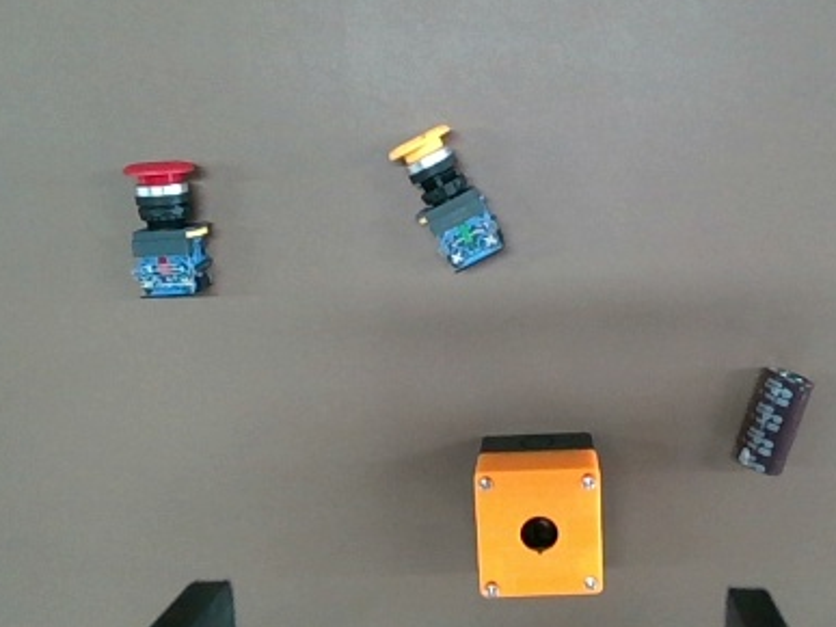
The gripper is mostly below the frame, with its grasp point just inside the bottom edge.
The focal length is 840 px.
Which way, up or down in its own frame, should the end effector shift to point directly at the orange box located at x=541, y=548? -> down
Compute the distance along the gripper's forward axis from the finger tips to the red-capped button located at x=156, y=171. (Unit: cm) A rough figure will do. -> 33 cm
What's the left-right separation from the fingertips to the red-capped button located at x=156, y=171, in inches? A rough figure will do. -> left 8 in
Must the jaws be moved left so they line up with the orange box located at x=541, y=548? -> no
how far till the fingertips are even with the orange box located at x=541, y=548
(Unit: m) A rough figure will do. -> 0.31 m
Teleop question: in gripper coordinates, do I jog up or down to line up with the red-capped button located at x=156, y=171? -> up
